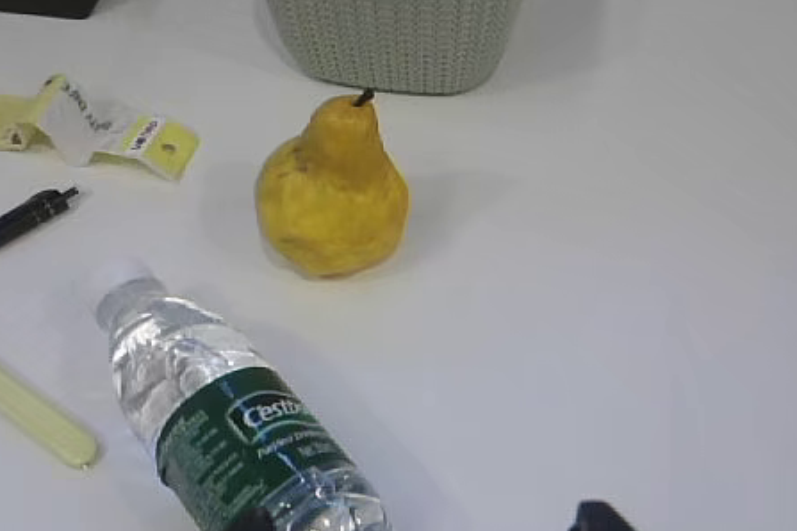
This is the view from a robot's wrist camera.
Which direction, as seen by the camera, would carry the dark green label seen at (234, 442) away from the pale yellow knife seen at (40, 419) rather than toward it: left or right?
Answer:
right
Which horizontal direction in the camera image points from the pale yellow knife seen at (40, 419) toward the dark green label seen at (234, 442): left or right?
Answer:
right
